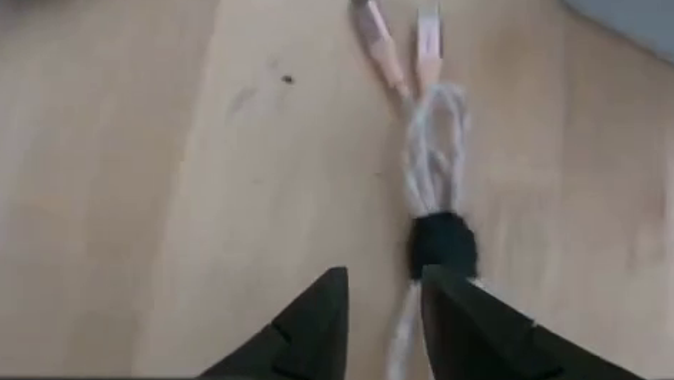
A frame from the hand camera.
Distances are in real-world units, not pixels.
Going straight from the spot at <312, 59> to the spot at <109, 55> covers 71 mm.
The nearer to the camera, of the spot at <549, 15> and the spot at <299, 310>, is the spot at <299, 310>.
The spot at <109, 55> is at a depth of 159 mm.
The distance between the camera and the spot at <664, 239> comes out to 182 mm.
